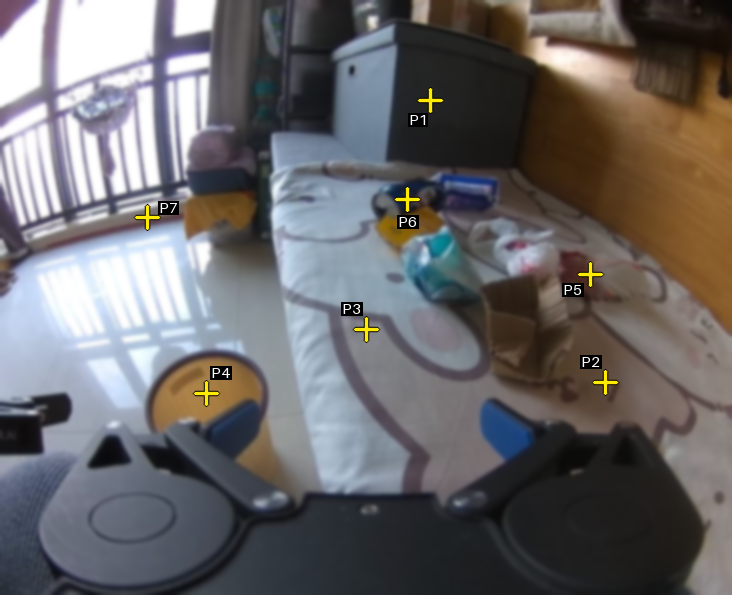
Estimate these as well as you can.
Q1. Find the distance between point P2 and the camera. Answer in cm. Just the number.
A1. 26.4

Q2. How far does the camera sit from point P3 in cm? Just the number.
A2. 29.3

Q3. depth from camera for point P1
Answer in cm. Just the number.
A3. 61.5

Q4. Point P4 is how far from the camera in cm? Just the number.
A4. 68.1

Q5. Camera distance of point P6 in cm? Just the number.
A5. 44.1

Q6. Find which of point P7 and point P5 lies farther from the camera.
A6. point P7

